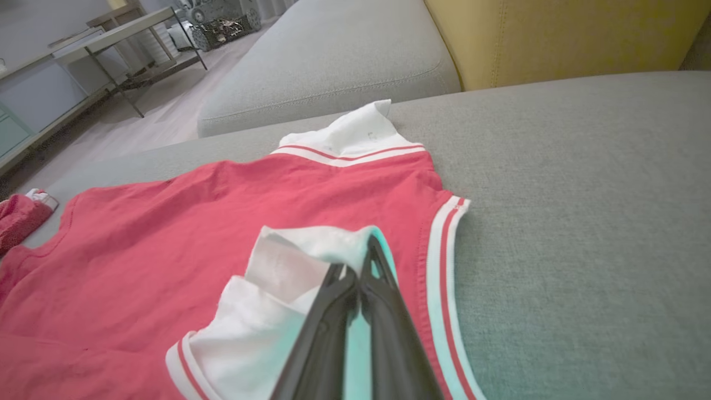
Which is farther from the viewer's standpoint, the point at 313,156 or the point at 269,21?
the point at 269,21

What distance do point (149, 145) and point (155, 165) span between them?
1371mm

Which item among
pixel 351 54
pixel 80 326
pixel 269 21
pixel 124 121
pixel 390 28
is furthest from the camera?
pixel 269 21

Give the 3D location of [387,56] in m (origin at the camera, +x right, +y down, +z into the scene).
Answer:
(0.060, -0.311, 0.507)

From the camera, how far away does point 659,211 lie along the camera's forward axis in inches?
6.36

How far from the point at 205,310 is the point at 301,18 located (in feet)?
3.045

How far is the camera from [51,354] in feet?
0.608

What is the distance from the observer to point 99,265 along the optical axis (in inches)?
9.48

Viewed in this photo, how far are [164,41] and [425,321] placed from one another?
371.5 centimetres

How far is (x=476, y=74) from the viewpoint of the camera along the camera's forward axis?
46.0cm

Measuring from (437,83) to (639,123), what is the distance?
13.07 inches

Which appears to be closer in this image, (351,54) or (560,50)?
(560,50)

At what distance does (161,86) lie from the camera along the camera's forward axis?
2.172 metres

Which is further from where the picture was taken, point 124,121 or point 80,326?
point 124,121

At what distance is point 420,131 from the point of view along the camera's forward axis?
0.891ft

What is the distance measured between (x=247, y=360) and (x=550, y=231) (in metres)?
0.189

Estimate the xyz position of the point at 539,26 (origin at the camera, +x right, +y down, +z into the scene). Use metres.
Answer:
(0.249, -0.266, 0.357)

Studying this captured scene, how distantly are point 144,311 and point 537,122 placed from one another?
1.180 feet

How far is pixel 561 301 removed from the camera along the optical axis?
143mm

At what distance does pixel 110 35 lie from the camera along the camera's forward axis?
58.98 inches

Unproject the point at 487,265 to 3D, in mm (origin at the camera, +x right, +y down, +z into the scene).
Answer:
(79, 26, 163)

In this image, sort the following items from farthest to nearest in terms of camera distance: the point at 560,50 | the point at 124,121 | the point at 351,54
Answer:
the point at 124,121
the point at 351,54
the point at 560,50

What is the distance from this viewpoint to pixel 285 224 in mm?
211
